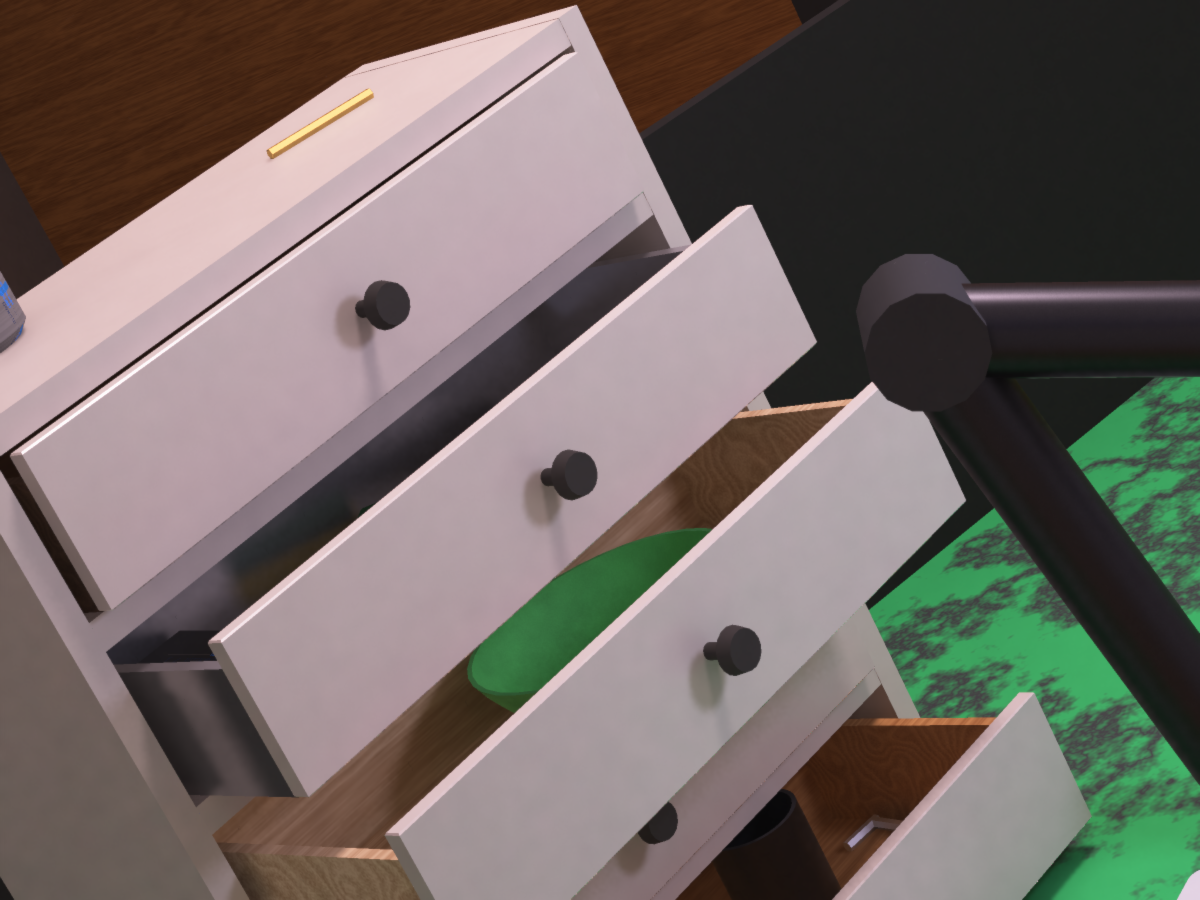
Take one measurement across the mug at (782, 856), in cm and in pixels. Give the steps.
Actual span ~ 6.4 cm
Edges: (725, 885), (816, 839)
Span in the image = sqrt((816 - 725)**2 + (885 - 839)**2) = 102 px
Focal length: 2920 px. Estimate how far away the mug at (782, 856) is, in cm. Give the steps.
Depth = focal length * actual span / span in the image = 2920 * 6.4 / 102 = 183.2 cm
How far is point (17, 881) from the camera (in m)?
1.69
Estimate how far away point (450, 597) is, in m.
1.55
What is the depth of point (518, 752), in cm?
150.1
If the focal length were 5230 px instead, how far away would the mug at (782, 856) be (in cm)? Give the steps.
Depth = focal length * actual span / span in the image = 5230 * 6.4 / 102 = 328.2 cm
